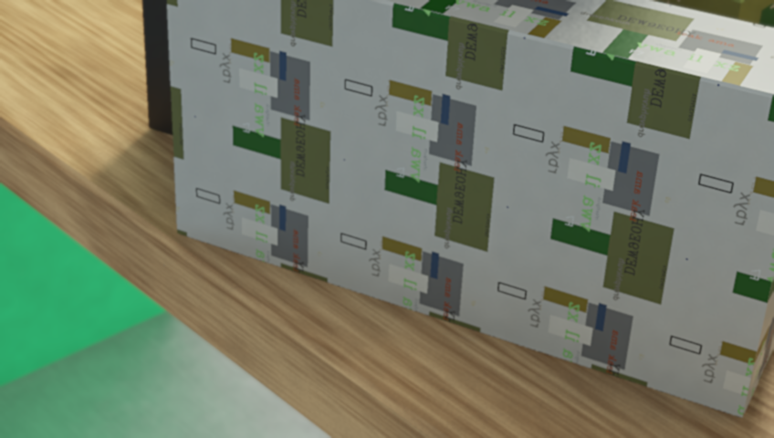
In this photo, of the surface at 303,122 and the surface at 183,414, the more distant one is the surface at 183,414.
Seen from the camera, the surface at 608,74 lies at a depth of 0.359 metres.
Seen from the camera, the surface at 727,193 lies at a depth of 0.359 metres.
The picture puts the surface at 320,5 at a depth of 0.389 metres.
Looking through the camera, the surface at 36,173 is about 0.506 metres away.
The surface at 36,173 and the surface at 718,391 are 0.251 metres apart.
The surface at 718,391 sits 0.389 metres from the camera.
